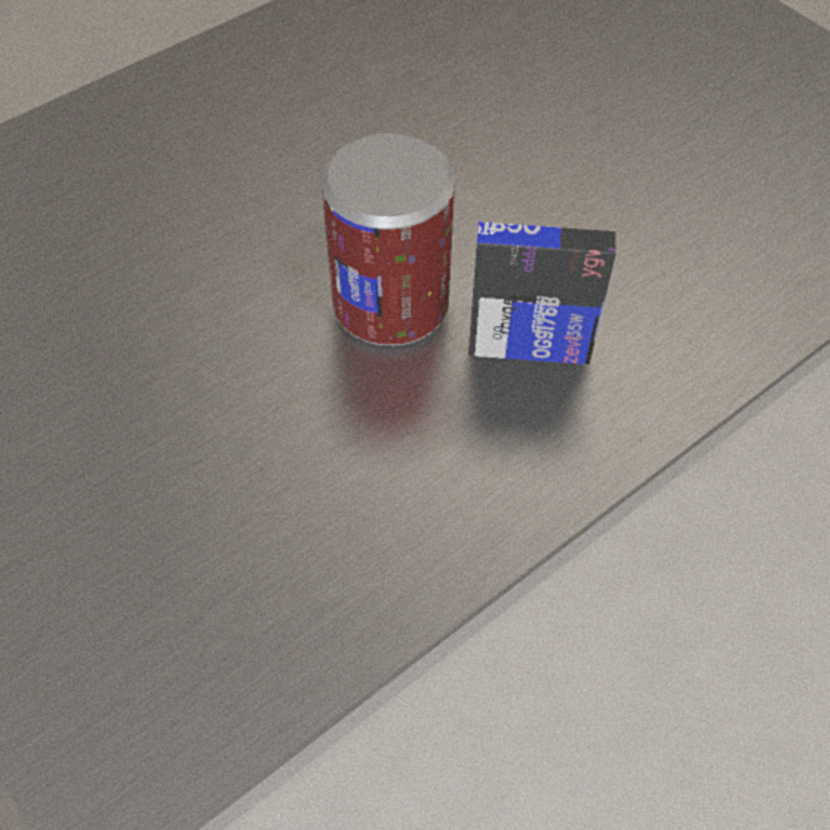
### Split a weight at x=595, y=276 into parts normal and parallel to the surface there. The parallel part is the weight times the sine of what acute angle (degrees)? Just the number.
90

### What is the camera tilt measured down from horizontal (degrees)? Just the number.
56

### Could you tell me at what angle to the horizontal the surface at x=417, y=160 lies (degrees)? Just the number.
0

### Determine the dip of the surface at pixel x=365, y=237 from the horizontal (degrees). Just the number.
90

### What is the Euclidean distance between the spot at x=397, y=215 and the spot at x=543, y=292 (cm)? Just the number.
9.5

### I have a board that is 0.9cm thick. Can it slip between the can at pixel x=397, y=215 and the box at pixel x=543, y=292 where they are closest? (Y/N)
Y.

